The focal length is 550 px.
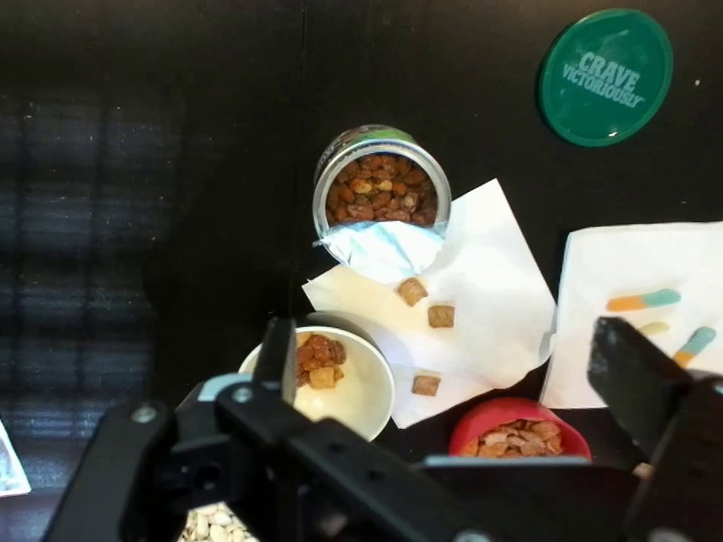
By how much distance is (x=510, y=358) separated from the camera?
0.46 m

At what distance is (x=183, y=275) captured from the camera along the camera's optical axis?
417 millimetres

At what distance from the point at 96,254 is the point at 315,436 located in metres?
0.37

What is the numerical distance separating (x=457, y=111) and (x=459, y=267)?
11.7cm

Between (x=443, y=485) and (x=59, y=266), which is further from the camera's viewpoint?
(x=59, y=266)

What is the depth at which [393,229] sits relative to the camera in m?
0.34

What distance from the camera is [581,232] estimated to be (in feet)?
1.39

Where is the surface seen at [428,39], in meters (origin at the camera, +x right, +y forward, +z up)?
(0.043, 0.365, 0.152)

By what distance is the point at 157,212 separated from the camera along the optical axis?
39.7 cm

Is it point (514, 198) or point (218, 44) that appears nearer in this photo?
point (218, 44)

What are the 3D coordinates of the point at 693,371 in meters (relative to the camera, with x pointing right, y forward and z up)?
(0.282, 0.480, -0.086)

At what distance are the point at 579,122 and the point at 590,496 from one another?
0.35m

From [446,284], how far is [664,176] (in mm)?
176

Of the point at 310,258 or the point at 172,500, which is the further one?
the point at 310,258

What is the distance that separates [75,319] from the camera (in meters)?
0.42

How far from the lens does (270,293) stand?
0.43m

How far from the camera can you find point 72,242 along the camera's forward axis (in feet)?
1.31
